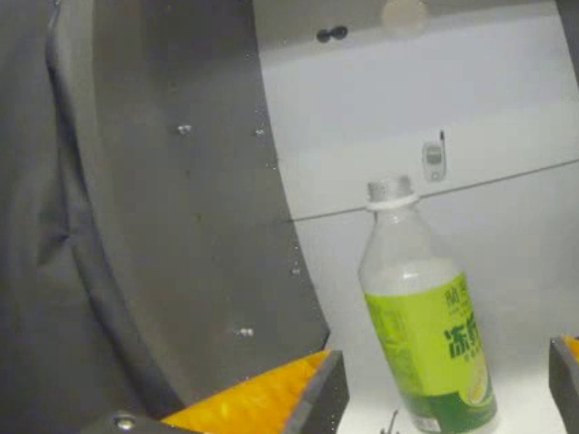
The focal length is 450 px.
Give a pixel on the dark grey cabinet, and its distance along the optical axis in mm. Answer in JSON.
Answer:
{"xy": [185, 169], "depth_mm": 301}

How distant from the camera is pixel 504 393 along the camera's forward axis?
0.313 meters

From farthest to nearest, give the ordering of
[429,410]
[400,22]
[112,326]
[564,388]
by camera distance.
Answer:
[112,326] → [400,22] → [429,410] → [564,388]

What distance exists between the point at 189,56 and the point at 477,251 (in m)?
0.393

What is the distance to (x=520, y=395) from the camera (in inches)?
11.85

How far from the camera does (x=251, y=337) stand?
13.48 inches

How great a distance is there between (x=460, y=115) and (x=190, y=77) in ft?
0.995

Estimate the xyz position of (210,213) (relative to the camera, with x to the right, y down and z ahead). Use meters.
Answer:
(-0.060, -0.001, 0.329)

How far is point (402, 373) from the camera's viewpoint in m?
0.270

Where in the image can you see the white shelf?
(540, 388)

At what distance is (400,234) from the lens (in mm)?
252

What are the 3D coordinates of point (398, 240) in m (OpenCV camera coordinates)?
(0.063, 0.017, 0.252)

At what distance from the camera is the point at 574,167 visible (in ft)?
1.419

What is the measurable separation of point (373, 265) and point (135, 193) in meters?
0.146

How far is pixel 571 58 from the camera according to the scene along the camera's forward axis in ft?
1.316

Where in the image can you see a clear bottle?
(425, 326)

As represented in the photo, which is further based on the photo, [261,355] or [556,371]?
[261,355]

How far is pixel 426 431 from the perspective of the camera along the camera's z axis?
0.942 ft

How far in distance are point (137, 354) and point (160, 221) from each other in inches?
27.49

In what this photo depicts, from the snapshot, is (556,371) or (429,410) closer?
(556,371)
